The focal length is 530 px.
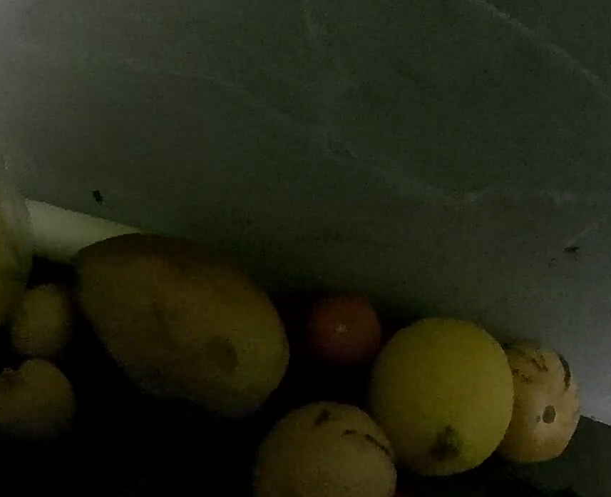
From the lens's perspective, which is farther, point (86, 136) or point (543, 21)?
point (86, 136)

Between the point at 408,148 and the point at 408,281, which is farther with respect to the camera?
the point at 408,281

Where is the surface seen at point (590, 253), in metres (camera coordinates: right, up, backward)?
(0.099, 0.002, -0.170)

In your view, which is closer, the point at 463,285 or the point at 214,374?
the point at 214,374

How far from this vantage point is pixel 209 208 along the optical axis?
0.564ft

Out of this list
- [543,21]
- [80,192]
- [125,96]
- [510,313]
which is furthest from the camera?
[510,313]

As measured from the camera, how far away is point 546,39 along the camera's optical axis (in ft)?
0.382

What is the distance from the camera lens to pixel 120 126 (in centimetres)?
14.8

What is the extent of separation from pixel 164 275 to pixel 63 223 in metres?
0.049

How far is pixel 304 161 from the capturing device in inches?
6.11

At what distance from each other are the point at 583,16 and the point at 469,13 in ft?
0.092

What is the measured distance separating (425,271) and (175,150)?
0.310 feet

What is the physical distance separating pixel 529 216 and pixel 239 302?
95mm

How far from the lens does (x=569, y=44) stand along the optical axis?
0.116 m

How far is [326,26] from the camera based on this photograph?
122 millimetres

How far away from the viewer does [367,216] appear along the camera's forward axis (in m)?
0.170

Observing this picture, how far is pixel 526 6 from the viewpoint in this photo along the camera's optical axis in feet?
0.364

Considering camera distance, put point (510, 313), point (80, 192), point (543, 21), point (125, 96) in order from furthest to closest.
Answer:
point (510, 313)
point (80, 192)
point (125, 96)
point (543, 21)

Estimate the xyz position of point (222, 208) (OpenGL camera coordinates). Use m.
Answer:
(-0.026, 0.013, -0.172)

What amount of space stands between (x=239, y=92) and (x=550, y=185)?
0.307 feet

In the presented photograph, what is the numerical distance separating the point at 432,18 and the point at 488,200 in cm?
6.4

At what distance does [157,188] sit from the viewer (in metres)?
0.166

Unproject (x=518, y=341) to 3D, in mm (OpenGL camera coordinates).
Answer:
(91, -37, -215)
